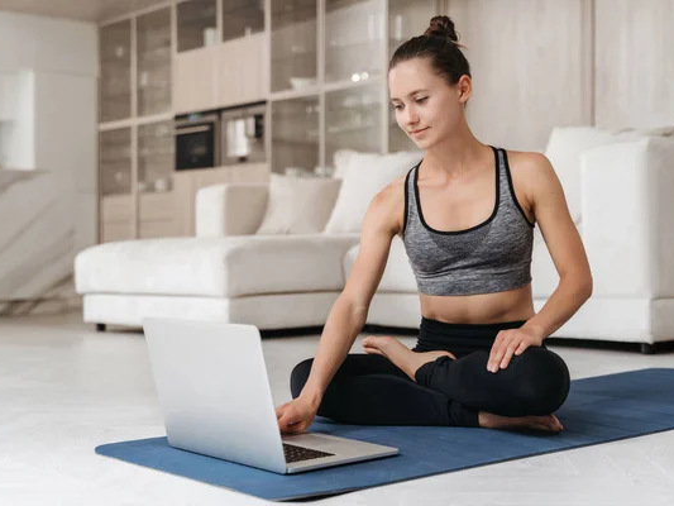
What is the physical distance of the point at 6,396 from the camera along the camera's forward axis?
108 inches

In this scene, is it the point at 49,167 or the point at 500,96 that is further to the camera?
the point at 49,167

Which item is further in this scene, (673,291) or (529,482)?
(673,291)

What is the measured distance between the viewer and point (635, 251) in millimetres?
3634

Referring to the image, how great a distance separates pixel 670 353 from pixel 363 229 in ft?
6.41

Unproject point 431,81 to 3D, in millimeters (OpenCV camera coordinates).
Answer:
(175, -316, 1932)

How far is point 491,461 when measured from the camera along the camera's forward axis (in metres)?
1.73

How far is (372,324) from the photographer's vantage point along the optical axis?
481 cm

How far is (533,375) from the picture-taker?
1842 millimetres

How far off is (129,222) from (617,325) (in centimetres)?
603

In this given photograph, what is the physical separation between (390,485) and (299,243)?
122 inches

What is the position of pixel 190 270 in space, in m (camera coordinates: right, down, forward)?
(-0.63, 0.07, 4.50)

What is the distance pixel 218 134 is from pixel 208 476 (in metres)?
6.61

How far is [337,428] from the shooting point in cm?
207

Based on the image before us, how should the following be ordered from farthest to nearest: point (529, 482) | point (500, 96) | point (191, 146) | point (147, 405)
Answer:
1. point (191, 146)
2. point (500, 96)
3. point (147, 405)
4. point (529, 482)

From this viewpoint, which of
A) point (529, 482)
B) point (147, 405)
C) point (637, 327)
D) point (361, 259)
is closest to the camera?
point (529, 482)

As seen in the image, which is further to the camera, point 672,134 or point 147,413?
point 672,134

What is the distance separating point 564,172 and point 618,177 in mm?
710

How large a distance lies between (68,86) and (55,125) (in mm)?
372

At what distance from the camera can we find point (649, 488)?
1556 millimetres

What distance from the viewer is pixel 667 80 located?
5.36 metres

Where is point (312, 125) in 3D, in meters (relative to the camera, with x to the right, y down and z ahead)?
(-0.17, -0.88, 7.23)

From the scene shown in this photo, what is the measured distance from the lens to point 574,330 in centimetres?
384
